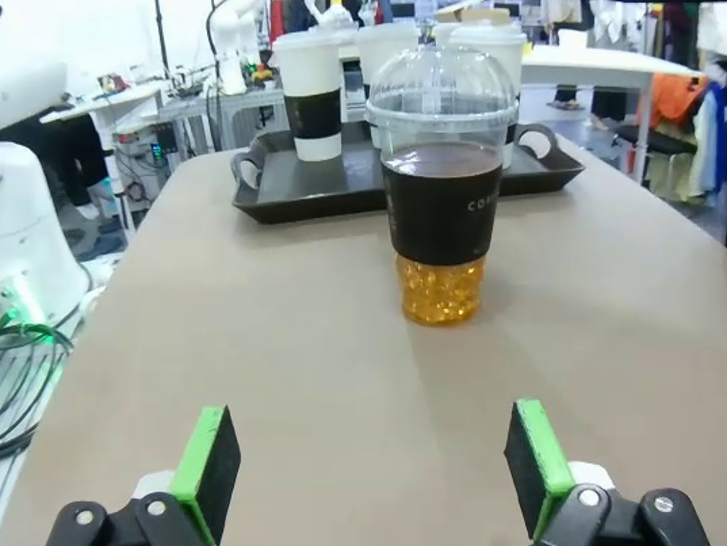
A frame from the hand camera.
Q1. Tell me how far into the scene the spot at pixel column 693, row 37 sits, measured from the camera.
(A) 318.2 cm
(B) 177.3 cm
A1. A

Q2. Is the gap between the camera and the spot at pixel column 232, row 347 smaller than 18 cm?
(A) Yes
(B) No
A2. B

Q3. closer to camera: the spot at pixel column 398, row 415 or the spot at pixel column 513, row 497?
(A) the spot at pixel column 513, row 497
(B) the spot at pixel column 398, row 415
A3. A

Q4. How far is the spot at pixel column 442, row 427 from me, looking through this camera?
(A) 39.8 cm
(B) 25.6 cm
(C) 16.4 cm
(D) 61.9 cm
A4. B

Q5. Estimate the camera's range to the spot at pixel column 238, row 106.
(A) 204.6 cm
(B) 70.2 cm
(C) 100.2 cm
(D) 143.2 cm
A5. A

